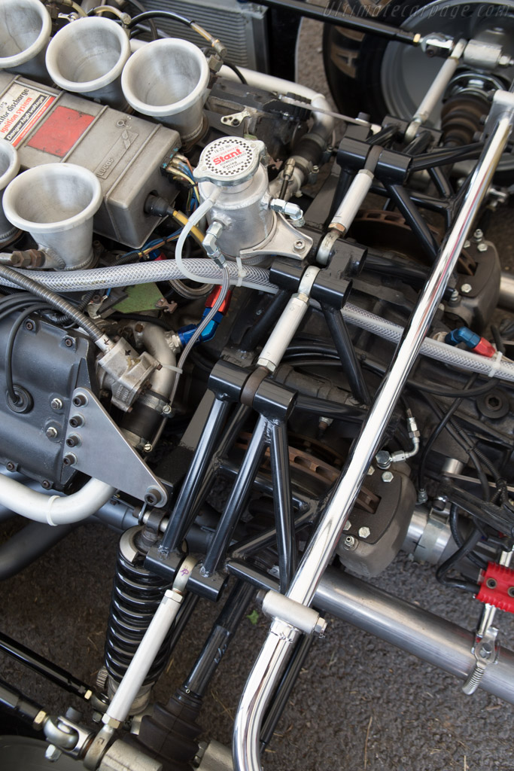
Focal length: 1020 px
Question: distance from the clear plastic tube at (x=187, y=233) to the coil spring at (x=133, y=617)? Tell me briefly.
Answer: Roughly 46.8 cm.

Question: How long is the radiator cap at its longest point? Answer in a sentence.
Answer: I make the radiator cap about 7.6 cm.

Question: How long is the red warning label at (x=60, y=131) please? Tell me briefly.
Answer: Around 8.3 cm, longest side.

Question: how wide would u say the clear plastic tube at (x=187, y=233) is
Tell me briefly.
Answer: Somewhere near 0.7 cm.

Question: How wide do my fingers need to spread to hold the coil spring at (x=133, y=617)? Answer in a sentence.
Answer: I'd estimate 7.6 cm.

